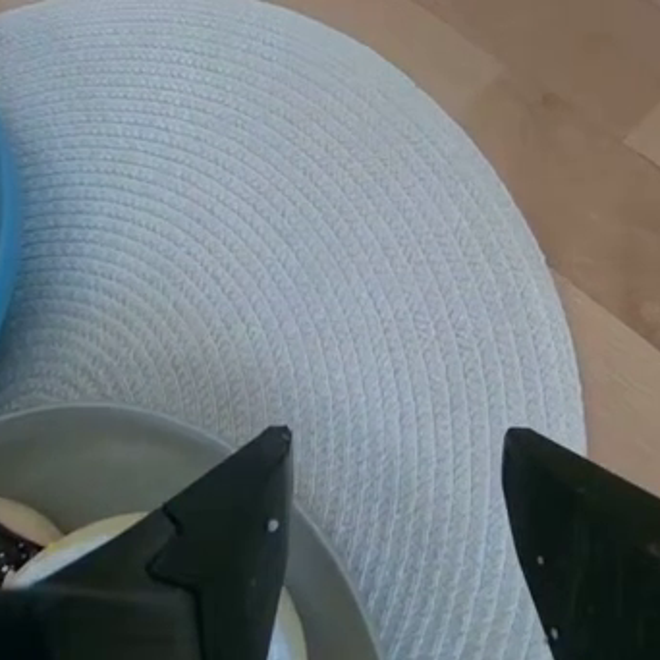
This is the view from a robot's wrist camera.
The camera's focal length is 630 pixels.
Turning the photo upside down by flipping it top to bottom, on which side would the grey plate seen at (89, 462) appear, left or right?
left
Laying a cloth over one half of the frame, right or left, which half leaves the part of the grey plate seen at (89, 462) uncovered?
right
